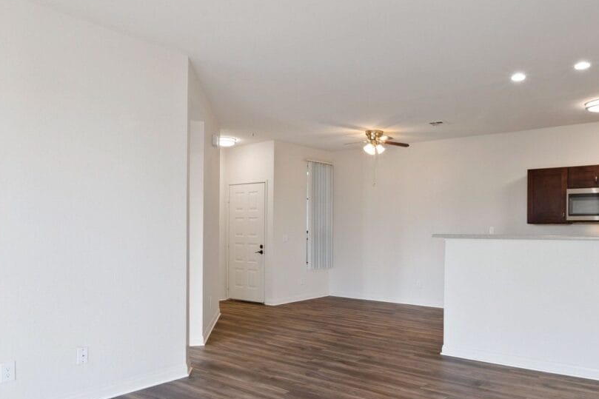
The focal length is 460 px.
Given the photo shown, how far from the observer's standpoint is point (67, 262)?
351 centimetres

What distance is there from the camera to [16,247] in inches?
130

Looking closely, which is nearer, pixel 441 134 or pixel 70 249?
pixel 70 249

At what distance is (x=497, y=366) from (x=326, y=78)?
3.27 m

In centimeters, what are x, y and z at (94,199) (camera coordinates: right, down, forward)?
(-148, 2, 366)

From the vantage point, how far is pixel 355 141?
306 inches

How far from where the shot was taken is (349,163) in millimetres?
8603

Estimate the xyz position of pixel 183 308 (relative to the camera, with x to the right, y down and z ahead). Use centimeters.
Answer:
(-98, 97, 413)

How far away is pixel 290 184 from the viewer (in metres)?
8.00

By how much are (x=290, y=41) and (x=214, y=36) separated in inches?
23.0

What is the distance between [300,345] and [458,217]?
11.8 ft

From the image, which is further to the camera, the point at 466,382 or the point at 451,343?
the point at 451,343

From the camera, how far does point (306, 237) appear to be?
8.29 meters

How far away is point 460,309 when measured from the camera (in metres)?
4.54

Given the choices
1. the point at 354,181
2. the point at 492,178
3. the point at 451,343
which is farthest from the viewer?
the point at 354,181

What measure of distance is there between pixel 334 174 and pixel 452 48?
5.13m

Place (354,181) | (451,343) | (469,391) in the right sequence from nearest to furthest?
(469,391) < (451,343) < (354,181)

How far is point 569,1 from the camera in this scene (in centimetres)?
290

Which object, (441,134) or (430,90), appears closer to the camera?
(430,90)

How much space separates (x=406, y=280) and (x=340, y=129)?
2.84 m

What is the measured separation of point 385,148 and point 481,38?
180 inches

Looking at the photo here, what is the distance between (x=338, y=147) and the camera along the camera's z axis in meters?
8.40

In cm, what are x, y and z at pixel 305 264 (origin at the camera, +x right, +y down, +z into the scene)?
(16, 119, 827)
